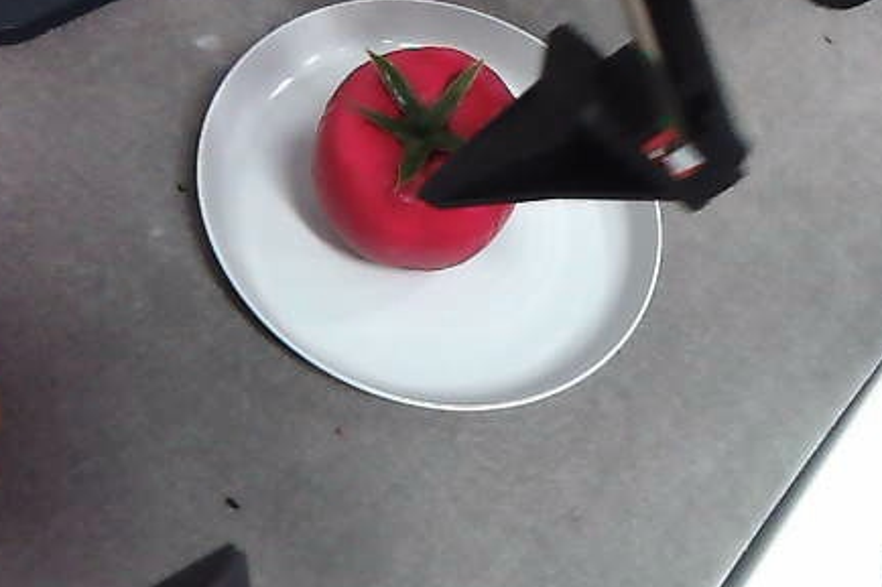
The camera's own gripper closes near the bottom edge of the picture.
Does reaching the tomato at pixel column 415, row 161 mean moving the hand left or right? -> left
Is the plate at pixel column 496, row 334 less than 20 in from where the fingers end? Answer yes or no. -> yes
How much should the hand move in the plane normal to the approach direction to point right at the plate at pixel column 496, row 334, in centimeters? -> 3.1 cm to the left / 5.5 cm down
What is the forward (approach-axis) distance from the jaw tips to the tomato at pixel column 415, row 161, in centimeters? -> 23.0 cm
